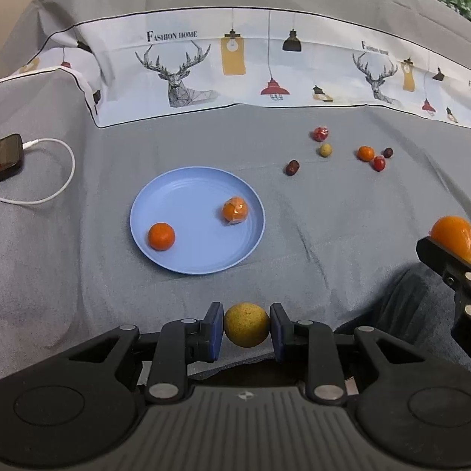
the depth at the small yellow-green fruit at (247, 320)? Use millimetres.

Approx. 126 mm

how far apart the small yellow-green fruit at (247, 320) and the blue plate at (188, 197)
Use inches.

Approx. 13.7 in

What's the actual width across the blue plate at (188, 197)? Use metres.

Approx. 0.201 m

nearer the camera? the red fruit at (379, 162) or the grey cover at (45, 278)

The grey cover

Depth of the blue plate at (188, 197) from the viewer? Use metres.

Approx. 0.444 m

